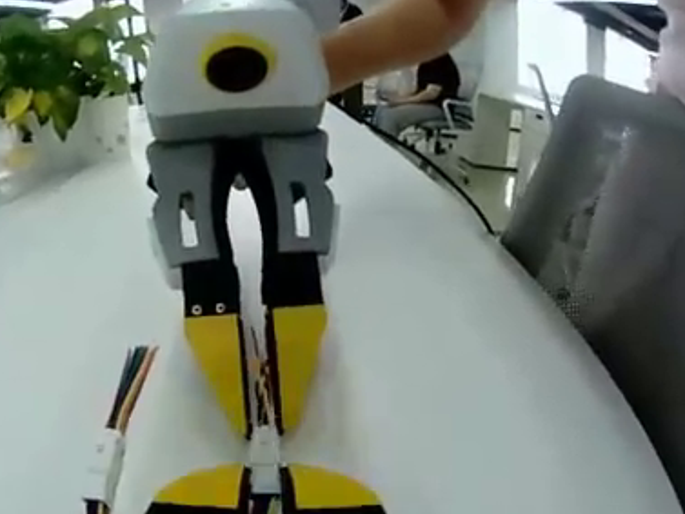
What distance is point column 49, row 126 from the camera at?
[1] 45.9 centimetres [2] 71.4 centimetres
1
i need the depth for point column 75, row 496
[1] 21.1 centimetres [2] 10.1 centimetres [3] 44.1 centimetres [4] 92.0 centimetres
2
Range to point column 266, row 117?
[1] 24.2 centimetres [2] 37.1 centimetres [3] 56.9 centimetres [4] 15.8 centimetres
4
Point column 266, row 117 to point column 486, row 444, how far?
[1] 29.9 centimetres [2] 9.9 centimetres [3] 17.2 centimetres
3
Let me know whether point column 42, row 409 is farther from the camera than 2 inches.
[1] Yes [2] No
1
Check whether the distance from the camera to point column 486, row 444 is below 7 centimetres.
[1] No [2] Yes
1
